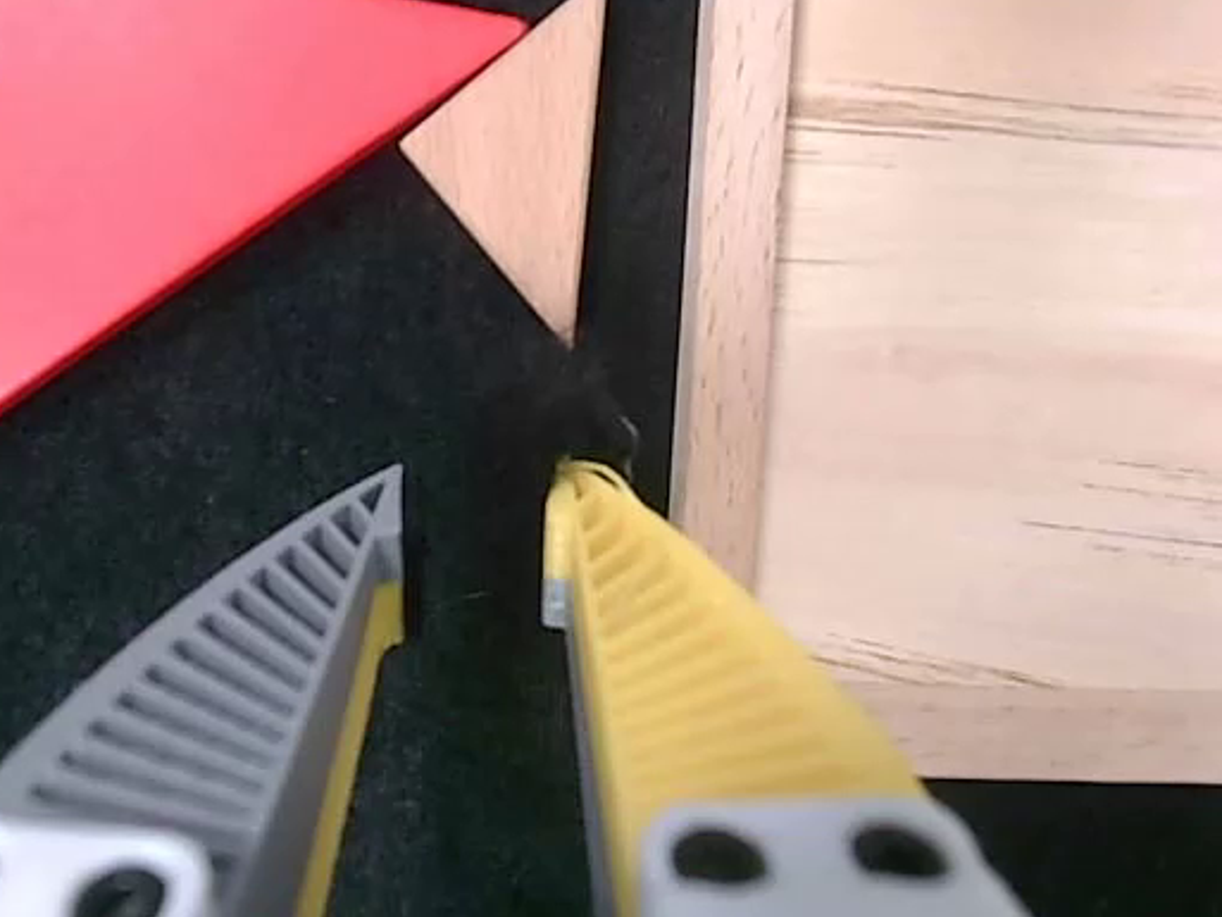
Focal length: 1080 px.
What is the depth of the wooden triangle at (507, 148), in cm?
13.8
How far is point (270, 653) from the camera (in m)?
0.095
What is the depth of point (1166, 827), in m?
0.149
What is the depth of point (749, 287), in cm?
14.1
